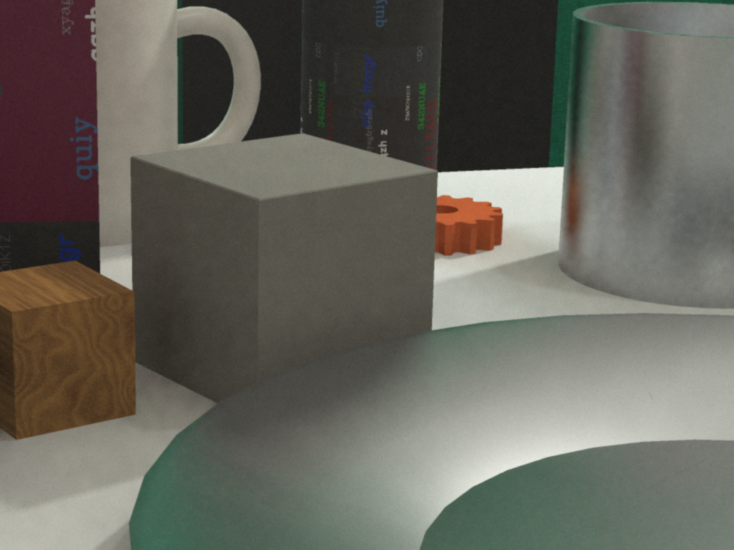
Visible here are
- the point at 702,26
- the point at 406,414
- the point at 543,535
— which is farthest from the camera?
the point at 702,26

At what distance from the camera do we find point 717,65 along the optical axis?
1.660ft

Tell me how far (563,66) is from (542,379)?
2796 mm

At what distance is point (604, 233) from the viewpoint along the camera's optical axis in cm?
53.6

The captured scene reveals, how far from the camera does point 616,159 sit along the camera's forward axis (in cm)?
52.7

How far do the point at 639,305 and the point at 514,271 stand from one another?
5.0 cm

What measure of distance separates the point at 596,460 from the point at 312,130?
0.885 feet

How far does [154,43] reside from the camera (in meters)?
0.572

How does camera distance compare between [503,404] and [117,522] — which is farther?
[503,404]

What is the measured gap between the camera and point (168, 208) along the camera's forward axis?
0.437 m

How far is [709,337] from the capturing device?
44.6 centimetres

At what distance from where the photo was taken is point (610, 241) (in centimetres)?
53.5

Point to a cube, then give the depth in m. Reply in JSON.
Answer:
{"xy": [275, 256], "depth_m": 0.413}

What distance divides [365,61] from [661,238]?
0.146 metres

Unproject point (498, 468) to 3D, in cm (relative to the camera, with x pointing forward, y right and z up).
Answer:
(38.6, 3.0, -4.5)

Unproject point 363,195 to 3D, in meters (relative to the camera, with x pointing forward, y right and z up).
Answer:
(0.426, -0.001, 0.020)

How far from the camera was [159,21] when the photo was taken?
57.3 centimetres

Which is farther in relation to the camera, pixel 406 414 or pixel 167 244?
pixel 167 244
